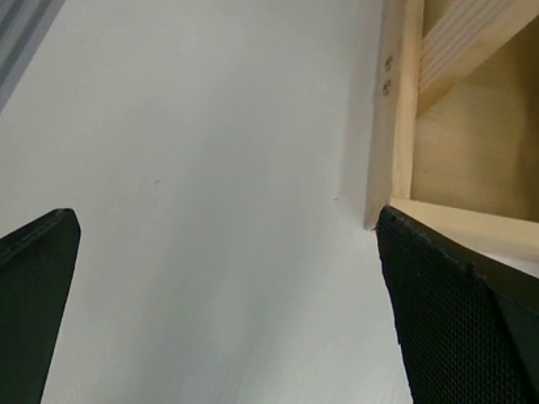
For alignment with the wooden rack at (393, 128), is a rightward move of the end effector required? True or false? true
